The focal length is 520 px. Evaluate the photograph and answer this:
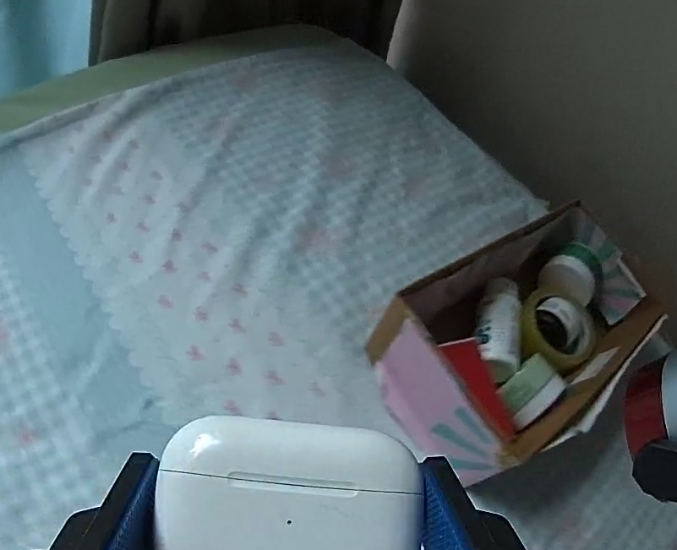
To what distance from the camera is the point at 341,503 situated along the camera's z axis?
9.4 centimetres

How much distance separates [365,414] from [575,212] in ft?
1.161

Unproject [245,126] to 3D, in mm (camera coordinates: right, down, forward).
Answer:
(-116, -194, 646)

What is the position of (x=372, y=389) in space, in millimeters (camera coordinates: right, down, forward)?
(32, 107, 478)

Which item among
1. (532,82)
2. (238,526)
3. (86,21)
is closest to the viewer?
(238,526)

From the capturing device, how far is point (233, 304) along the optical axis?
1.607 ft

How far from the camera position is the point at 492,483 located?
0.448 m

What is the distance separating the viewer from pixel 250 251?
0.531m

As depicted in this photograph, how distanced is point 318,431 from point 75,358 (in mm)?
388

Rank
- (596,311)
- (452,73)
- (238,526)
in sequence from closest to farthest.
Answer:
(238,526) → (596,311) → (452,73)

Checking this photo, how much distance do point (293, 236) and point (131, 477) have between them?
0.470 meters

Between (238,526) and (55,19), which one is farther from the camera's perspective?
(55,19)

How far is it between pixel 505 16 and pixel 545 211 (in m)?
0.377

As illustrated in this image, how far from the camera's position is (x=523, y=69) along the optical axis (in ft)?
2.714

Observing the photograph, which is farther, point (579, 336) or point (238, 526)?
point (579, 336)

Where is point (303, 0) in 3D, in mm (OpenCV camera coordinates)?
(-55, -529, 899)

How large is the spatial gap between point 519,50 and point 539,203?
0.968 ft

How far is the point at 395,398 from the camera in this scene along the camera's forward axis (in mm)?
465

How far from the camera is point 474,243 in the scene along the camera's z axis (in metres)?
0.623

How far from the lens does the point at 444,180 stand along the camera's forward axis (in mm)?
678

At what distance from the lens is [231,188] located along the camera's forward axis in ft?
1.890

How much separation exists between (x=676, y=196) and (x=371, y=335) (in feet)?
1.934

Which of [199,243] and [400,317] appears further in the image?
[199,243]
